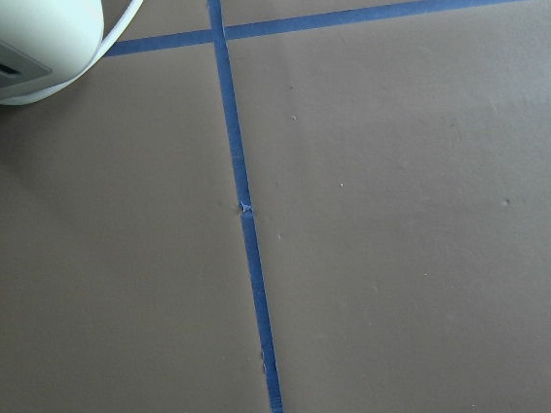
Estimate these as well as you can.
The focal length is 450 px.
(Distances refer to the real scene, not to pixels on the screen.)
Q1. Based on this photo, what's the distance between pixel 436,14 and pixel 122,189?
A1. 10.8 inches

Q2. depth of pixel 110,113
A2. 13.4 inches

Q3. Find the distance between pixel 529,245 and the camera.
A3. 14.2 inches

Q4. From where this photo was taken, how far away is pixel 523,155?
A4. 14.0 inches

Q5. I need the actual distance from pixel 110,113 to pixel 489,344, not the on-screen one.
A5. 13.7 inches

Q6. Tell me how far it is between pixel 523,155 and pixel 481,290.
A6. 4.4 inches

